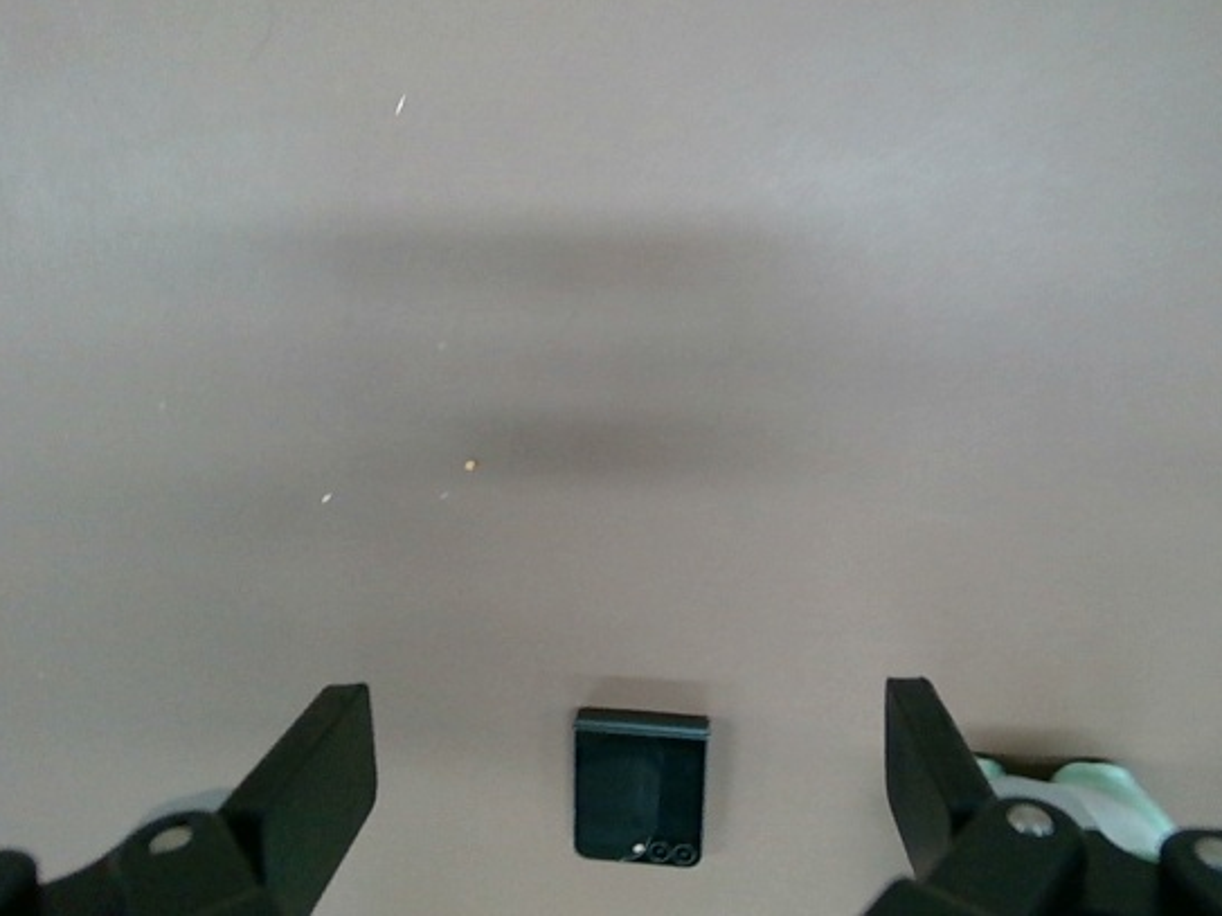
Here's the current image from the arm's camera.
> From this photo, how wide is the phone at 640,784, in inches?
It measures about 2.7 inches.
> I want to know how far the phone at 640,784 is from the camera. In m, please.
0.458 metres.
